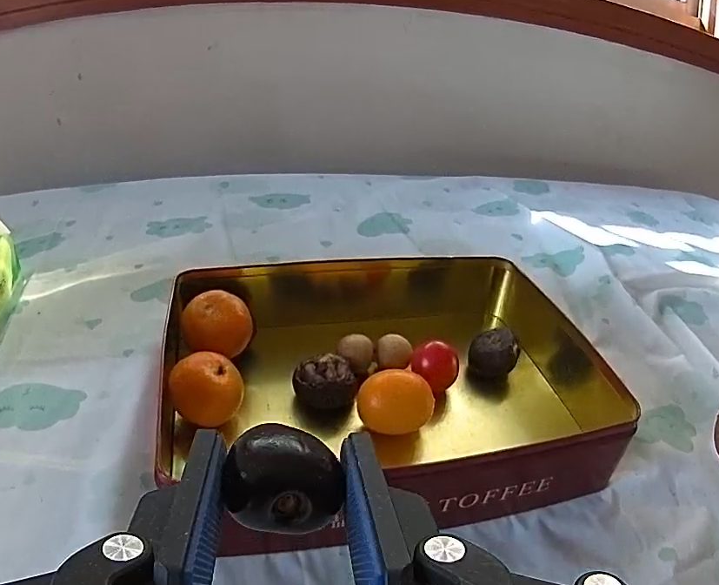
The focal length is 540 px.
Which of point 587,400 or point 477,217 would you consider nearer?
point 587,400

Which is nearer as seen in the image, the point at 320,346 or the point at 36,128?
the point at 320,346

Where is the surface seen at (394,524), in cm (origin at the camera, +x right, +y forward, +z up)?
(0.7, 8.8, -4.0)

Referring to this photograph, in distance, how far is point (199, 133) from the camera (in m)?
0.71

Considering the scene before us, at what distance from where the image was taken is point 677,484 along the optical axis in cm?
26.1

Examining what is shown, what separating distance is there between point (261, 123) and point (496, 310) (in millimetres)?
478

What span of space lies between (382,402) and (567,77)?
69.8 cm

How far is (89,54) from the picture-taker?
62.5cm

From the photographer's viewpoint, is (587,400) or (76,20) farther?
(76,20)

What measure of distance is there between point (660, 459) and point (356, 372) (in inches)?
7.82

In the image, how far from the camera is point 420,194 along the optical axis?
0.63 m

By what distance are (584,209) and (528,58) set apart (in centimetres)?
26.2

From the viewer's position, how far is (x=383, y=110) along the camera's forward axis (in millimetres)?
741

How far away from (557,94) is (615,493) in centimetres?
68.1

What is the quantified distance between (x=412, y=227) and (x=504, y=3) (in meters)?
0.41

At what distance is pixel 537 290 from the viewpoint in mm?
342

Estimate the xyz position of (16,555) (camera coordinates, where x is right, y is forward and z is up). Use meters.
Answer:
(-0.153, 0.186, -0.122)

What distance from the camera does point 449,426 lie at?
0.976ft

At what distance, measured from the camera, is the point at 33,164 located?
68.1 cm

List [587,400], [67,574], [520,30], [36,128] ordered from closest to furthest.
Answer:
1. [67,574]
2. [587,400]
3. [36,128]
4. [520,30]

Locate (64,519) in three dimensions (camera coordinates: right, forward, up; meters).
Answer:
(-0.138, 0.211, -0.109)

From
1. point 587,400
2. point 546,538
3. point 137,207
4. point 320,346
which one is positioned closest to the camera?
point 546,538

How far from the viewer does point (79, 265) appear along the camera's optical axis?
421 millimetres
